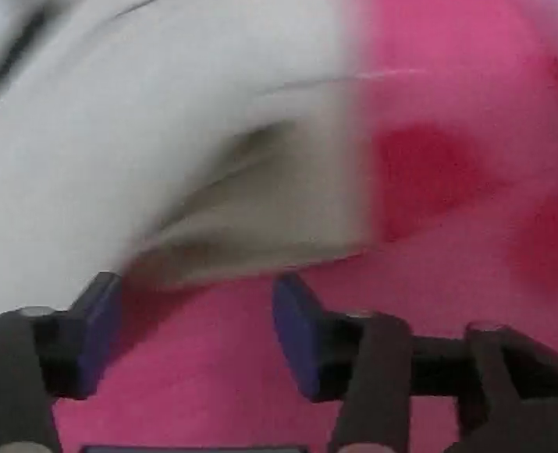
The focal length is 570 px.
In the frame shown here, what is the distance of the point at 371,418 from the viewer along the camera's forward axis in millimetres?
69

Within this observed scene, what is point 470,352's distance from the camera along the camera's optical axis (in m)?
0.088

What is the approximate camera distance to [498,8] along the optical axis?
260 millimetres

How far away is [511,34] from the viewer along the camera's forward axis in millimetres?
259

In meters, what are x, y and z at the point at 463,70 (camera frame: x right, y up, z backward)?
(0.092, 0.073, -0.263)

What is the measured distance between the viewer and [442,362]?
3.49 inches

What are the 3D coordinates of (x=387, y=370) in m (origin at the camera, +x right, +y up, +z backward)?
(0.016, -0.021, -0.082)

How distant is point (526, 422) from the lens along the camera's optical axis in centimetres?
6.5

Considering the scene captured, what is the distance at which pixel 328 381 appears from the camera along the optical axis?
0.316ft

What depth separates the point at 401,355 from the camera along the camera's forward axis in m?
0.087

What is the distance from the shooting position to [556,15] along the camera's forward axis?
239 millimetres
